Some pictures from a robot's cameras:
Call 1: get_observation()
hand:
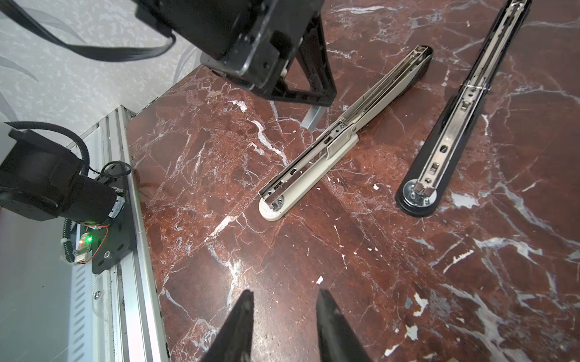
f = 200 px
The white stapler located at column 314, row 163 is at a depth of 25 centimeters.
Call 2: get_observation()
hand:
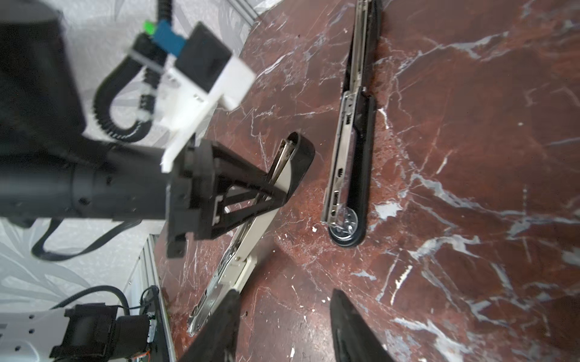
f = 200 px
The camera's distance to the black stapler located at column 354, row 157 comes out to 21 centimeters.
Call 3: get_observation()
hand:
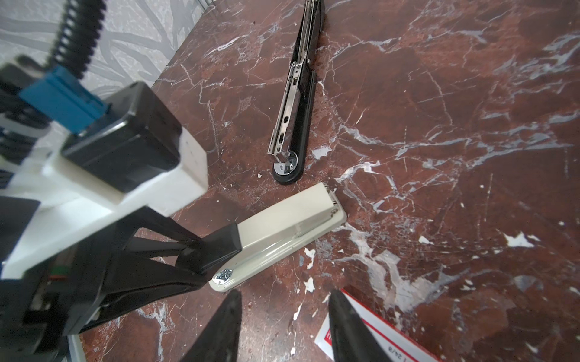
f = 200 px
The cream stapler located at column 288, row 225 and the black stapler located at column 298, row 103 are 14 centimeters apart.
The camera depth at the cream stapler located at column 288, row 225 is 16 centimeters.
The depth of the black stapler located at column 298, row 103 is 24 centimeters.
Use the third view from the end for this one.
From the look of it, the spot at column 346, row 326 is 7 centimeters from the camera.
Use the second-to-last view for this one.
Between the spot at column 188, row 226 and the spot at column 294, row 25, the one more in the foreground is the spot at column 188, row 226.
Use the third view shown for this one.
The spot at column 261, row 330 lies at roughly 18 centimeters from the camera.
